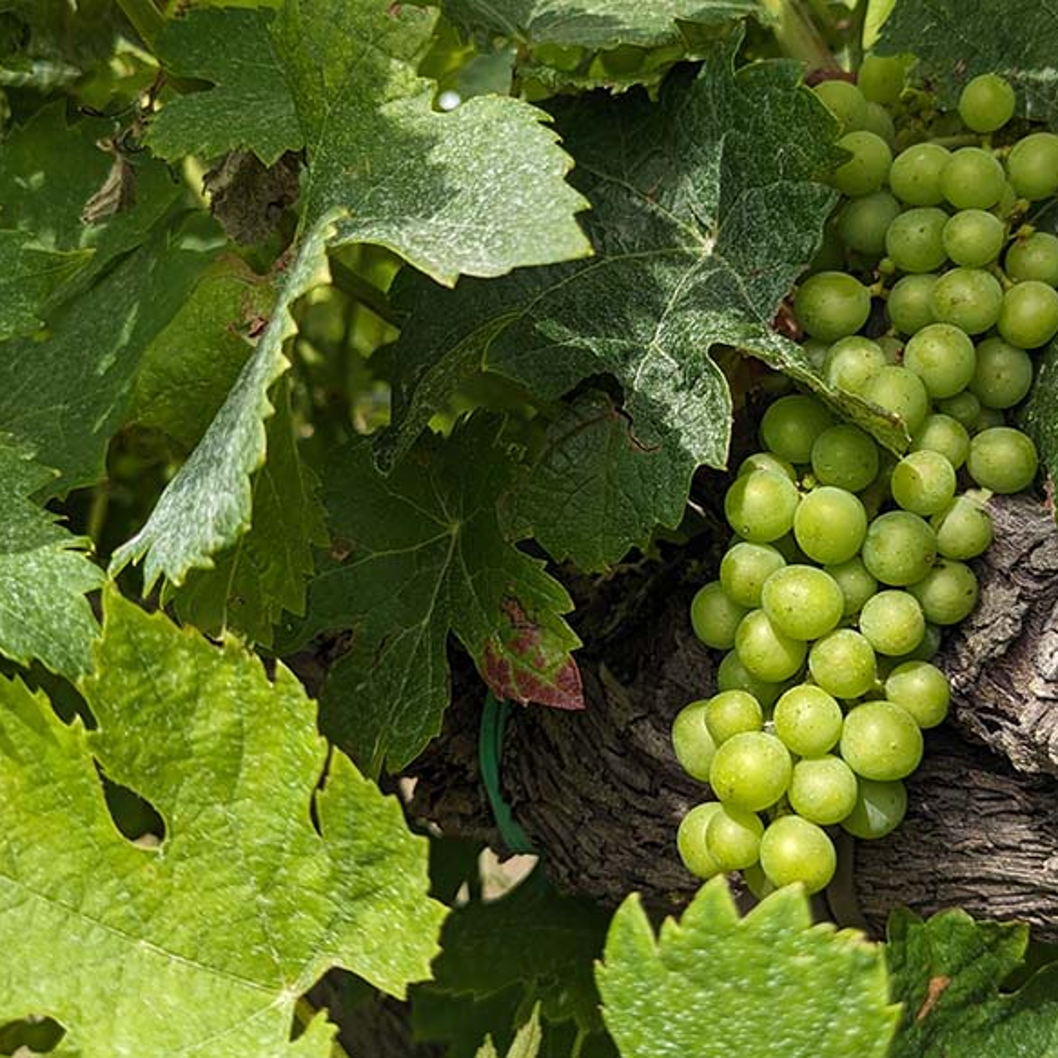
<question>Could you tell me the width of the green twist tie, in centimeters?</question>
<answer>The green twist tie: about 0.4 cm.</answer>
<question>Tell me the distance between the camera and the bunch of green grapes at (873, 507). I need it in centimeters.</question>
<answer>47.9 cm.</answer>
